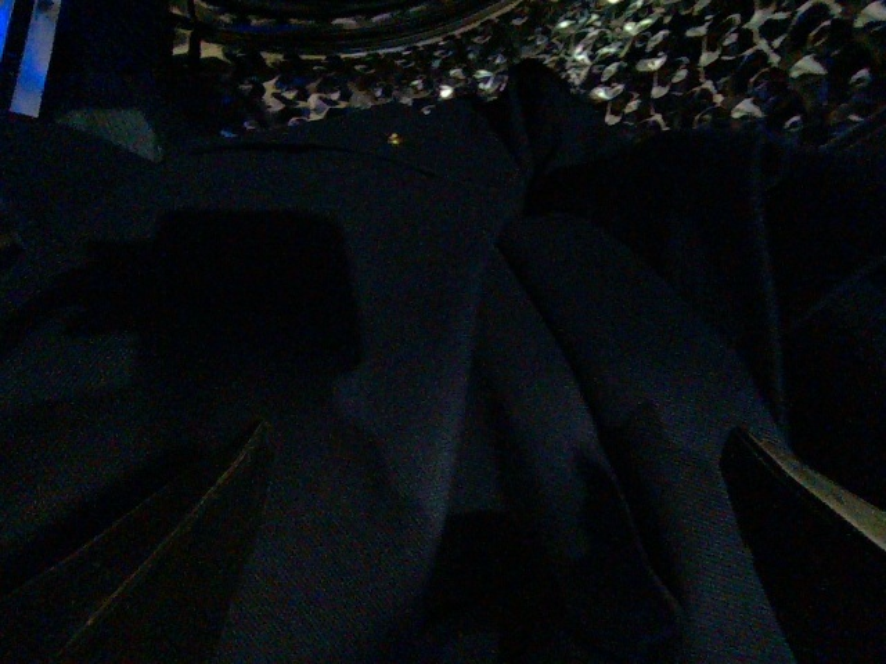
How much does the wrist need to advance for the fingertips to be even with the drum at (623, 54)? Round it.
35 cm

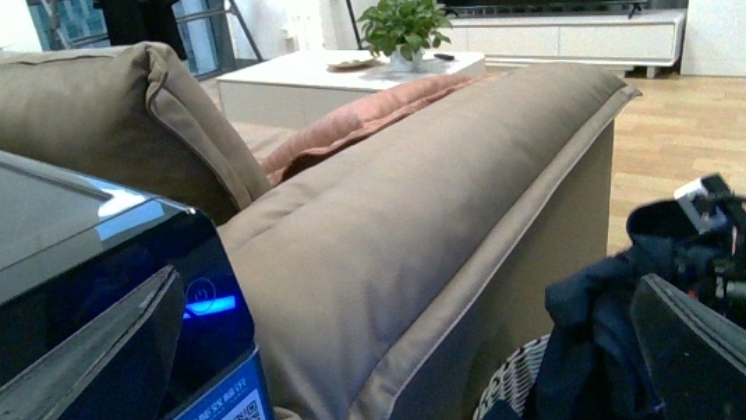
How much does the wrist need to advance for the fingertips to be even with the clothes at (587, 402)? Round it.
23 cm

